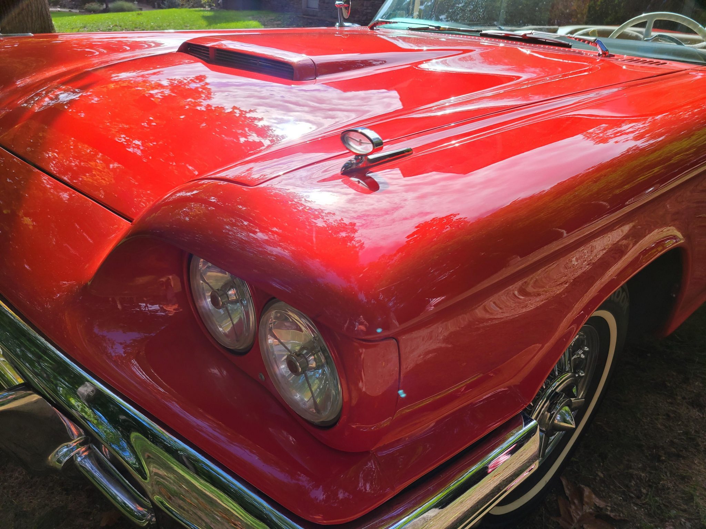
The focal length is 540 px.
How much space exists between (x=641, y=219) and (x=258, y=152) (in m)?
0.95

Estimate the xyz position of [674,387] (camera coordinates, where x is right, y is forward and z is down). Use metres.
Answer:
(1.37, 2.33, 0.53)

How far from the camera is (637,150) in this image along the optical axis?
127 cm

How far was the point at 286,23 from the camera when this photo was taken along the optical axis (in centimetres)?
1327

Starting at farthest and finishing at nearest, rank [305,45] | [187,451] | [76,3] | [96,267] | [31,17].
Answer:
[76,3] > [31,17] > [305,45] > [96,267] > [187,451]

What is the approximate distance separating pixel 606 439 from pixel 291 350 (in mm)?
1609

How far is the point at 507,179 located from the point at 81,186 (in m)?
1.06

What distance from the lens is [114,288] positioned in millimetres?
1186

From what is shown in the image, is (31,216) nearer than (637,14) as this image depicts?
Yes

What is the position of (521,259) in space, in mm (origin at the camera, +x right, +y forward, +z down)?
(310, 1005, -9)

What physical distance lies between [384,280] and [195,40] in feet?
5.75

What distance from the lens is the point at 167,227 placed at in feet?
3.28

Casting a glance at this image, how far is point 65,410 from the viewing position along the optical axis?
1180mm

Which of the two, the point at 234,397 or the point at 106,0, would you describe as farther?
the point at 106,0

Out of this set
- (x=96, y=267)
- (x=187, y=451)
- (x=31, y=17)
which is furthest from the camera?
(x=31, y=17)

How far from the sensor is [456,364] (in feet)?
3.20

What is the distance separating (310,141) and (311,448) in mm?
710

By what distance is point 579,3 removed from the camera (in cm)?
216

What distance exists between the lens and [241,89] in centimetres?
169

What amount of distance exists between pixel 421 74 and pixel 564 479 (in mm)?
1465

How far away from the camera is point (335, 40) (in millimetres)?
2293

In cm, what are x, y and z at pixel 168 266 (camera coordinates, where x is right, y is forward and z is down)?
(-39, 116, 0)

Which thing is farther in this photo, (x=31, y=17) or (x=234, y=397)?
(x=31, y=17)
